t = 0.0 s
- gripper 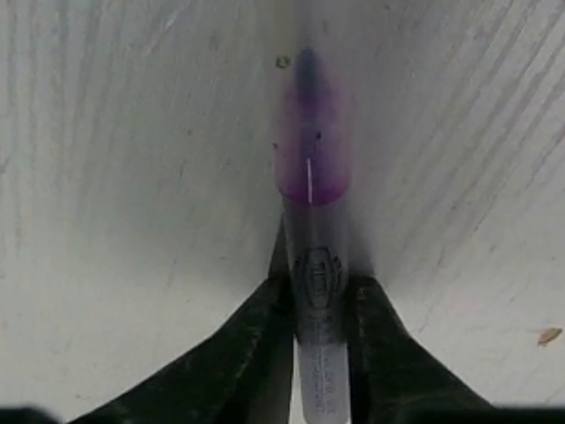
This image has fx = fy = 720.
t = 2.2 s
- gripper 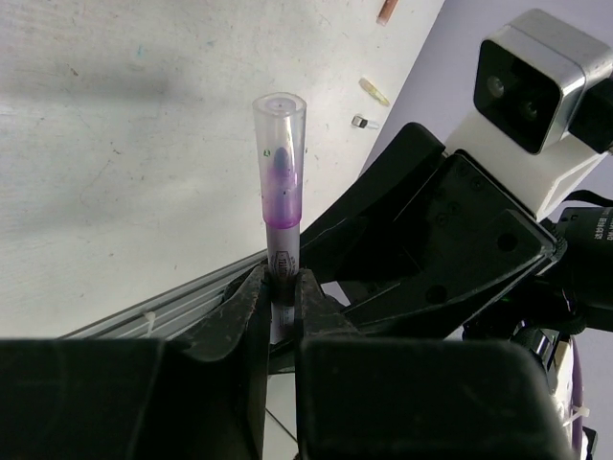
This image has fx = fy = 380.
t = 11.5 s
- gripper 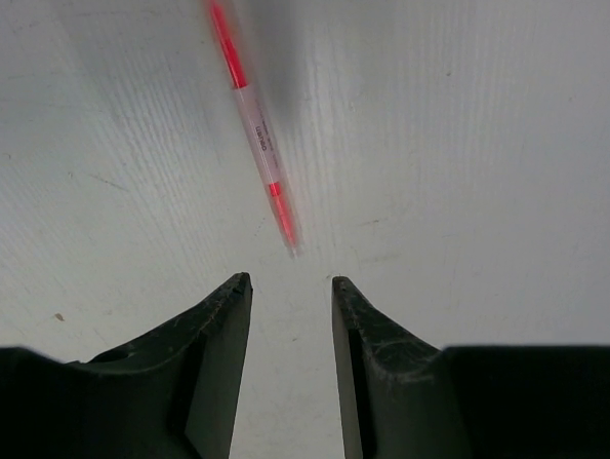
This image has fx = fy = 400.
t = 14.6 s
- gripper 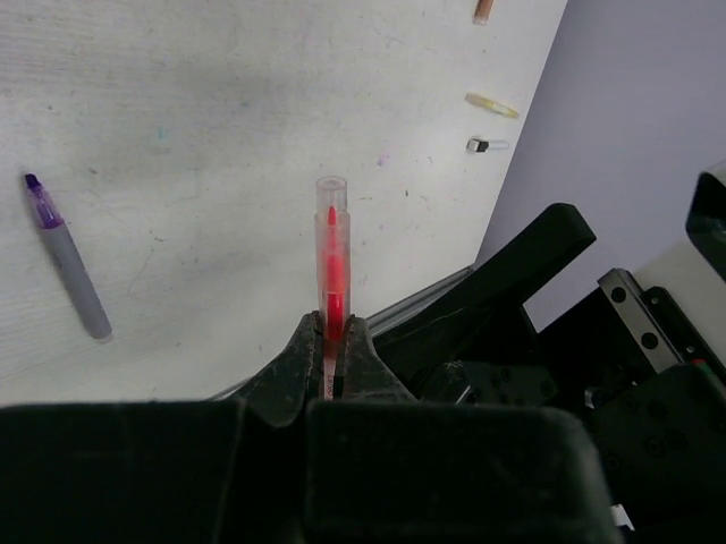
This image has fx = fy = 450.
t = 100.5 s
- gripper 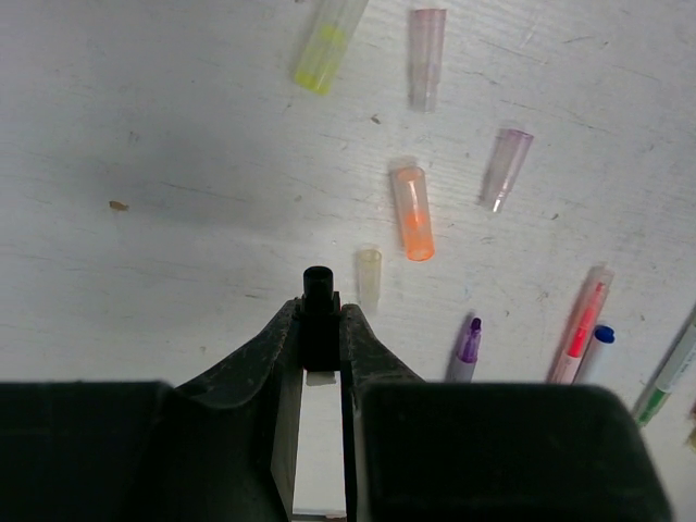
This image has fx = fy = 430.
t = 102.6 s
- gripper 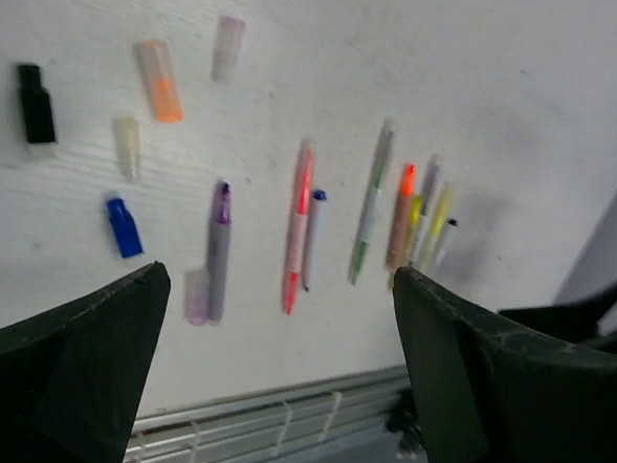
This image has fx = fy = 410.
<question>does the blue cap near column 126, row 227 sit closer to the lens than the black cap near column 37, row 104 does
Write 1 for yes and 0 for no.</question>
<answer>0</answer>
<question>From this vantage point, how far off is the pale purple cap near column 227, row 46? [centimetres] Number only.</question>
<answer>22.0</answer>
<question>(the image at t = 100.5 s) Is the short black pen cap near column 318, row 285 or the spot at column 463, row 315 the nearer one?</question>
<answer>short black pen cap near column 318, row 285</answer>
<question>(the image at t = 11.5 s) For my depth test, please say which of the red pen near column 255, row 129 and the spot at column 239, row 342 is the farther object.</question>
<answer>red pen near column 255, row 129</answer>
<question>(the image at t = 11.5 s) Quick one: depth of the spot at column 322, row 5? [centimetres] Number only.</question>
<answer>16.1</answer>
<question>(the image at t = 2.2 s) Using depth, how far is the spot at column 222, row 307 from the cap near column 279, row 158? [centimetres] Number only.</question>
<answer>4.3</answer>
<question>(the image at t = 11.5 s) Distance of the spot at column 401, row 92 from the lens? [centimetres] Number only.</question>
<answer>18.8</answer>
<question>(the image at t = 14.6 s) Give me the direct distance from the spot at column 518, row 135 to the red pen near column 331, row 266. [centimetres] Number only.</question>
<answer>60.5</answer>
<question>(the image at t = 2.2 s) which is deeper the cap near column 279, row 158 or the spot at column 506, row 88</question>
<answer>spot at column 506, row 88</answer>
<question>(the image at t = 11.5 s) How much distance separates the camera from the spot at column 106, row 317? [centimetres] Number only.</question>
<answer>25.4</answer>
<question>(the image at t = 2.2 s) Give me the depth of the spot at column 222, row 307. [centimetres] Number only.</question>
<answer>10.1</answer>
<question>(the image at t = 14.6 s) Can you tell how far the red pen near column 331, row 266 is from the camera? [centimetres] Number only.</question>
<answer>12.2</answer>
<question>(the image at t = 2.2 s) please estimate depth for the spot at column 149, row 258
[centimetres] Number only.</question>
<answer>32.8</answer>
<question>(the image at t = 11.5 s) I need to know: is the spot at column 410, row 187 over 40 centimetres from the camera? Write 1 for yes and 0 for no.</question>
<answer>0</answer>
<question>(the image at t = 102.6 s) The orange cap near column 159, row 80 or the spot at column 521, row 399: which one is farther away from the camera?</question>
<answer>orange cap near column 159, row 80</answer>
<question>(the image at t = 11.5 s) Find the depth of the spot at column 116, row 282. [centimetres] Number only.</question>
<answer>23.7</answer>
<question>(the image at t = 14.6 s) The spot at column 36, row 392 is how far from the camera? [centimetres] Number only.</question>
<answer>25.0</answer>
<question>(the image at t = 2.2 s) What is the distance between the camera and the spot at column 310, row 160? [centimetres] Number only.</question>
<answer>50.4</answer>
